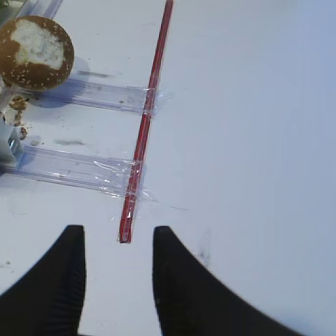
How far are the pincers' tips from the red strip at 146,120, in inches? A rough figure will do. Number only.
11
